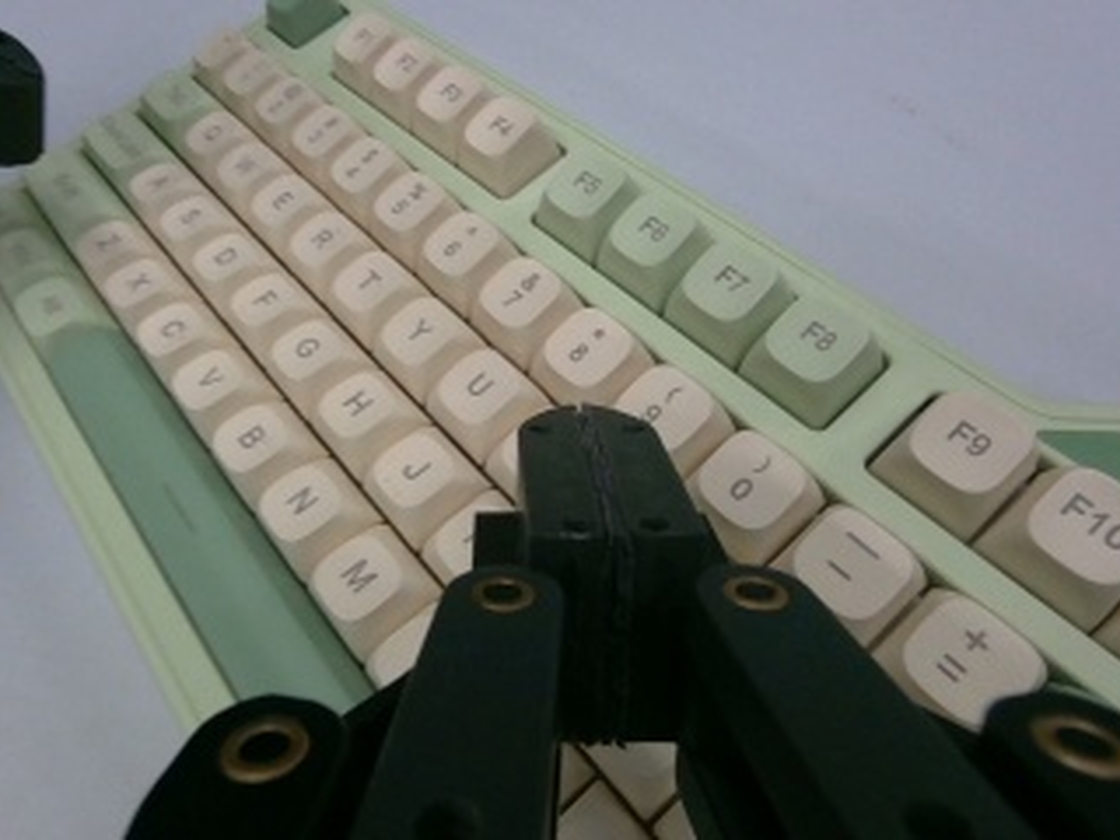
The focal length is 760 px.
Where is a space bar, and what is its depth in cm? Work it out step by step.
Pixel: (264, 631)
Edges: (154, 555), (237, 497)
Size in the image = sqrt((237 - 154)**2 + (555 - 497)**2) = 101 px
Real size ~ 1.8 cm
Depth = focal length * real size / size in the image = 760 * 1.8 / 101 = 13.5 cm
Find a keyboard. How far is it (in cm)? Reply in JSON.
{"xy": [337, 260], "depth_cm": 16.8}
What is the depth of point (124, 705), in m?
0.151
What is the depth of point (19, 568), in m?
0.172
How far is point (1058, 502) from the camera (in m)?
0.107
